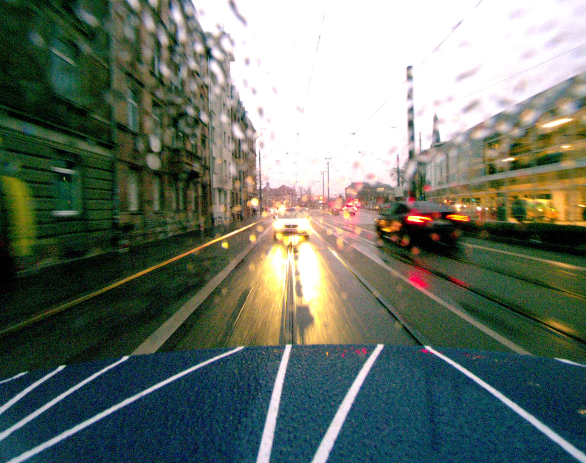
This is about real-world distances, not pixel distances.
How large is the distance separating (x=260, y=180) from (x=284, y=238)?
41547mm

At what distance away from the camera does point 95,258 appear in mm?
9223

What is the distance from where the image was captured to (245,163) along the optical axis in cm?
3949

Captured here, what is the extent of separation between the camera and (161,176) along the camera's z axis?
560 inches

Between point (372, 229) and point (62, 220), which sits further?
point (372, 229)

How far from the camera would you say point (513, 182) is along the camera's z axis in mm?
17208

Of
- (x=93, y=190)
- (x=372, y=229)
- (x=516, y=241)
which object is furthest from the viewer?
(x=372, y=229)

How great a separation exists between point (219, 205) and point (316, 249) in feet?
55.0

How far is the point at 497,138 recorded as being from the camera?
18773 mm

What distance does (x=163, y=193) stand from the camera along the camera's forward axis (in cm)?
1438

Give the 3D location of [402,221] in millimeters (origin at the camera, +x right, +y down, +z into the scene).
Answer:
(3847, -388, 9574)

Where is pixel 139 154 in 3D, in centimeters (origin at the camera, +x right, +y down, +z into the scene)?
(-694, -349, 1190)

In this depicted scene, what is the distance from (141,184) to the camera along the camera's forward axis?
40.1 ft

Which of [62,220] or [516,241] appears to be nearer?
[62,220]

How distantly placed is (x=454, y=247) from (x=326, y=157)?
65964mm

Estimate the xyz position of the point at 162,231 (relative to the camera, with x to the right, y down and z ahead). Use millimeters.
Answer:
(-6786, -46, 14008)

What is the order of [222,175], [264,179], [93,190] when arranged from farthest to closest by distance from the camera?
[264,179]
[222,175]
[93,190]

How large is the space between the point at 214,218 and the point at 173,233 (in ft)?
26.2

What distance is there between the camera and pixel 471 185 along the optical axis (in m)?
20.7

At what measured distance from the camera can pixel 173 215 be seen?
610 inches

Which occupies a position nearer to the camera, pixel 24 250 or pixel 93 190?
pixel 24 250

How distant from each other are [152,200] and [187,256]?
4960 millimetres

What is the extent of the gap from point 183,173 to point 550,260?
1576cm
